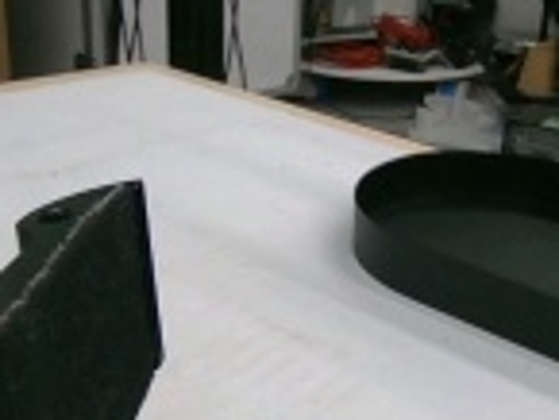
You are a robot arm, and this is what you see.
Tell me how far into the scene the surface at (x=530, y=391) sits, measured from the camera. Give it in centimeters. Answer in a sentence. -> In camera coordinates, the surface at (x=530, y=391) has a depth of 33.2 centimeters.
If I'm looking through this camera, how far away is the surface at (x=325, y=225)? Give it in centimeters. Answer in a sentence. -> The surface at (x=325, y=225) is at a depth of 48.6 centimeters.
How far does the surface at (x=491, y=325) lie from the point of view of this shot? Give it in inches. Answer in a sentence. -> Along the camera's viewing axis, the surface at (x=491, y=325) is 14.6 inches out.
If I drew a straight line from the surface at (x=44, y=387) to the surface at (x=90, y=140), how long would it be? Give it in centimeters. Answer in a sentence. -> From the surface at (x=44, y=387) to the surface at (x=90, y=140) it is 55.6 centimeters.
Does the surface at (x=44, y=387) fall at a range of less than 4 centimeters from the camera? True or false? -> false
